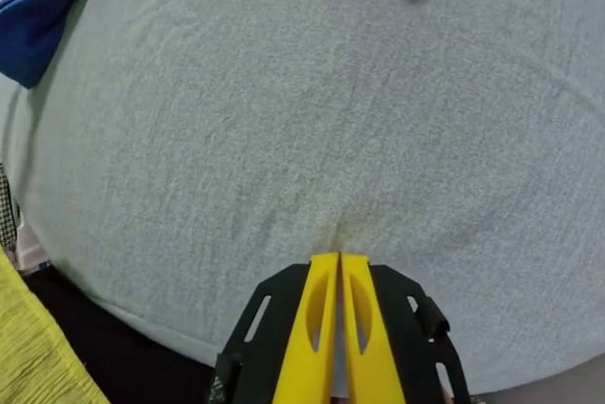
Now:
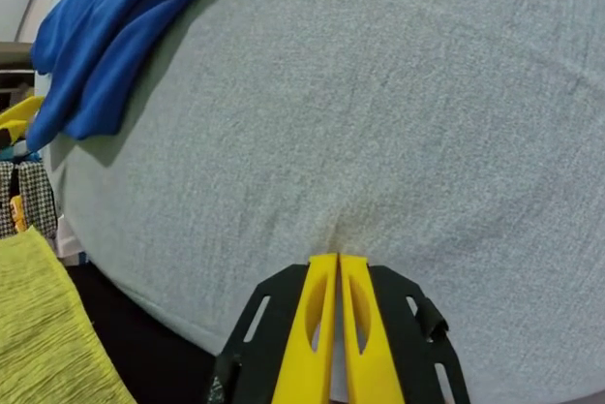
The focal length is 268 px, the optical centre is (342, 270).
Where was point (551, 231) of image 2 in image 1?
[536, 223]
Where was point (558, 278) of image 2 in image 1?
[542, 265]
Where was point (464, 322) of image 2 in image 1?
[460, 310]
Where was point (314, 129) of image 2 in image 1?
[313, 126]
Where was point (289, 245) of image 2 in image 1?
[289, 245]
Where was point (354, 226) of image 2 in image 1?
[356, 224]
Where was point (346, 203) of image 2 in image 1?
[347, 202]
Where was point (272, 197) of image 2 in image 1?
[268, 196]
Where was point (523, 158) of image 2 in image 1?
[512, 157]
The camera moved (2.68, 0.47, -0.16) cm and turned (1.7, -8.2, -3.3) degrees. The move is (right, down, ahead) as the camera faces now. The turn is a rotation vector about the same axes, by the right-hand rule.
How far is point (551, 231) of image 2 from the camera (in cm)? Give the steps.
Same point in image 1: (536, 223)
Lens distortion: too large to triangulate
Depth ~ 14.3 cm
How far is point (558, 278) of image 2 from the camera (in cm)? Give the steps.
Same point in image 1: (542, 265)
Lens distortion: too large to triangulate
Depth ~ 15.1 cm
